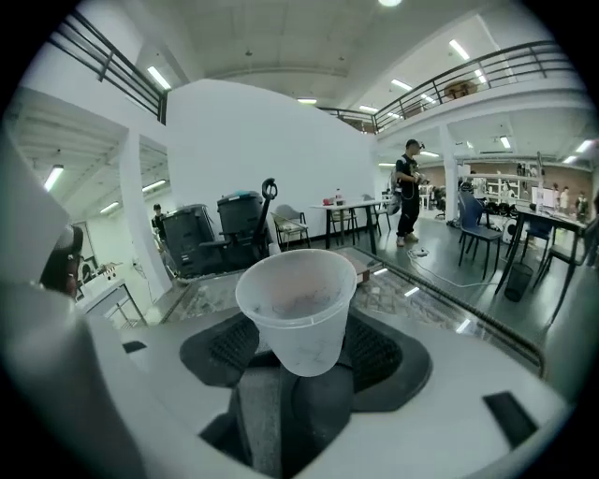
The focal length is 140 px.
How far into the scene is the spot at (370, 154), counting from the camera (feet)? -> 9.0 feet
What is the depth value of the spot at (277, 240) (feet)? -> 7.8 feet
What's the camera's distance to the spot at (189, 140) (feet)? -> 5.8 feet
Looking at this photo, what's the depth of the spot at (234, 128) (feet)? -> 6.2 feet
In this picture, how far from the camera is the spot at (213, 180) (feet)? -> 6.6 feet
